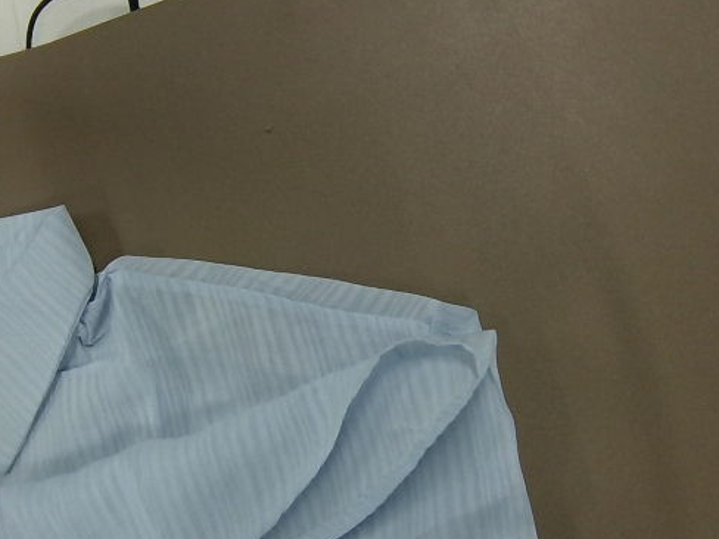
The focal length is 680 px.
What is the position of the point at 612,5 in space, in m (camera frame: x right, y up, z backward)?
(0.105, 0.110, -0.291)

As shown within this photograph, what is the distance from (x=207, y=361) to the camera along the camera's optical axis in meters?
0.294

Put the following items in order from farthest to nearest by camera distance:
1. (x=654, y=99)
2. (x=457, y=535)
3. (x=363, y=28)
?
(x=363, y=28) → (x=654, y=99) → (x=457, y=535)

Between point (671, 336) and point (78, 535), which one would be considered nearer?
point (671, 336)

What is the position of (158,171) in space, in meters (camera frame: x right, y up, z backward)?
(-0.093, 0.045, -0.313)

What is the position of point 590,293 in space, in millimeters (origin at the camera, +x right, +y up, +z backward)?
(92, -10, -276)

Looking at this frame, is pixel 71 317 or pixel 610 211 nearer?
pixel 610 211

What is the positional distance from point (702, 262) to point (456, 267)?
0.311 ft

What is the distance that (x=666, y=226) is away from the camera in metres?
0.275

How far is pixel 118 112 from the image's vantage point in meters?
0.321

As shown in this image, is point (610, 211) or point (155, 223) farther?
point (155, 223)

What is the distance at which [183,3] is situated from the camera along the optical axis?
0.323 meters

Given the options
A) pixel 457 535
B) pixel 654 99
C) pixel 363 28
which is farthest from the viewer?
pixel 363 28

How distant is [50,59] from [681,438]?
327 millimetres

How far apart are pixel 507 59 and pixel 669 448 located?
170 mm

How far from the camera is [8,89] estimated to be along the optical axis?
329 millimetres

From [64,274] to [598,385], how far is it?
0.234 meters

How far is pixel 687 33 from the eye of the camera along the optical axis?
284mm

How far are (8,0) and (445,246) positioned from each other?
14.55 inches

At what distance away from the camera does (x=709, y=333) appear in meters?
0.267

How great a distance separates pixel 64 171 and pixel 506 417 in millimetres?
230

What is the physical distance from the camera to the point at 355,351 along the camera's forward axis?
11.21 inches

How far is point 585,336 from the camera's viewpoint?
27.4cm
